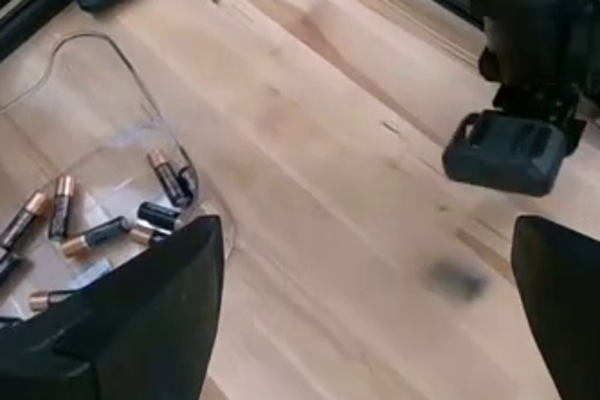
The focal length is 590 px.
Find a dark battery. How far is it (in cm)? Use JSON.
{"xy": [33, 209], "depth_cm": 45.0}
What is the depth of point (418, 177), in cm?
41.6
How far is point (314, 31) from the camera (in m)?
0.484
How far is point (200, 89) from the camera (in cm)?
48.0
